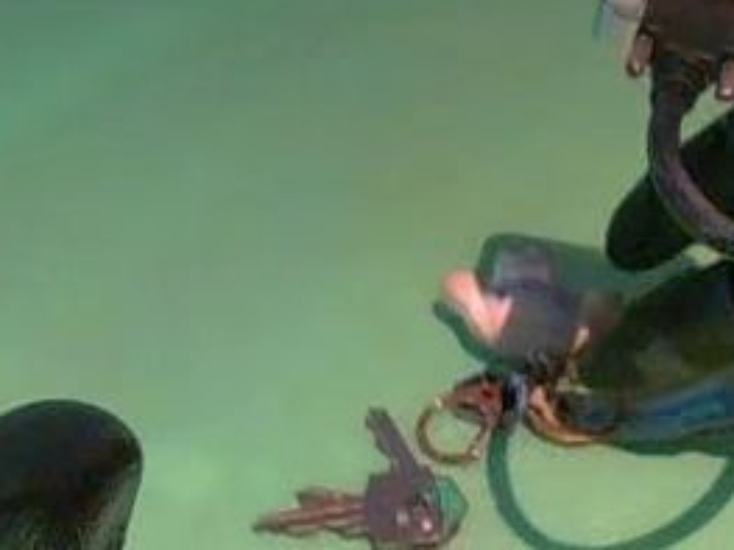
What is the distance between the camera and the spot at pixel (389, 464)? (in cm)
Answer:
About 29 cm from the camera.
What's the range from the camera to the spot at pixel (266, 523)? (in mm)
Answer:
The camera is 275 mm from the spot at pixel (266, 523).
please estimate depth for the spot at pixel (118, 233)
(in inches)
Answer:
The depth is 14 in.
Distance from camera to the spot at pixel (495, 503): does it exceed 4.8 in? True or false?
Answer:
true
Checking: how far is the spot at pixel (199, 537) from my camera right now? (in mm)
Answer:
Maybe 275 mm.
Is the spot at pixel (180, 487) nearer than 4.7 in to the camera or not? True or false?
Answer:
false
